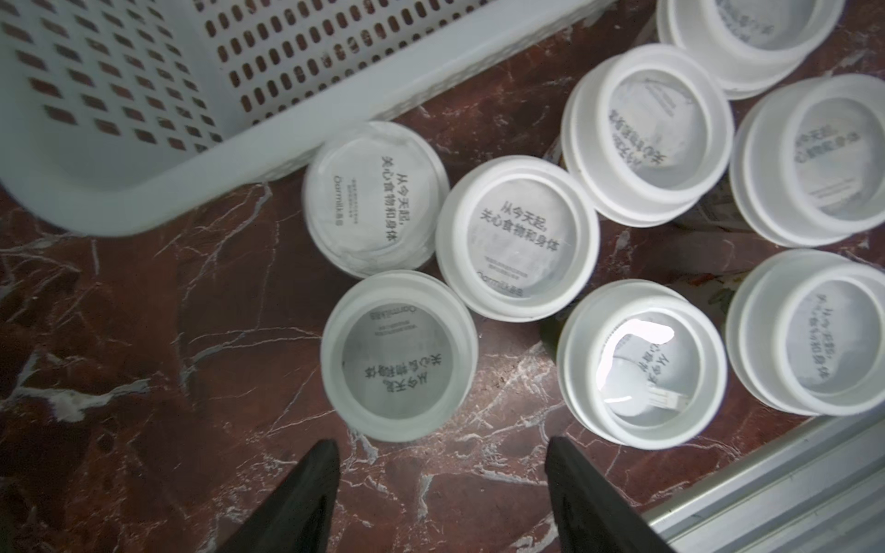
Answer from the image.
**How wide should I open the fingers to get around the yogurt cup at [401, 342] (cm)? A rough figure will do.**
7

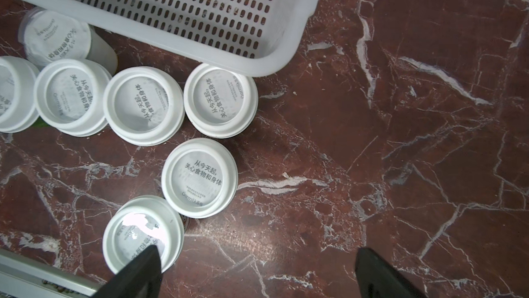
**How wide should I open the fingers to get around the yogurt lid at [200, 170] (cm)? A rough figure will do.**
7

